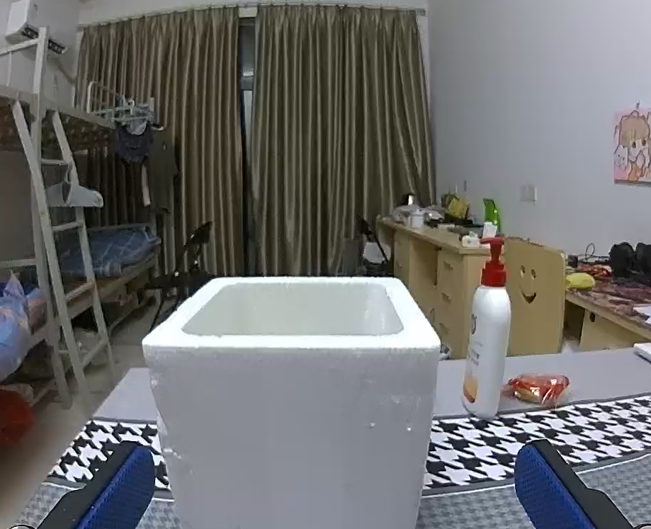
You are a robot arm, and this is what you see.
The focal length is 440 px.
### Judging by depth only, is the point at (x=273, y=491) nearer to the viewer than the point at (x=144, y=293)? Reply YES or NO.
YES

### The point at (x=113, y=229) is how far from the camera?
3.59m

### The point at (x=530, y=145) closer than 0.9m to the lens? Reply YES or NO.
NO

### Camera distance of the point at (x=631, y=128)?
1.40m

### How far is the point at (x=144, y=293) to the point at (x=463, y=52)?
3.26m

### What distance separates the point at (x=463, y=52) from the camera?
3.06m

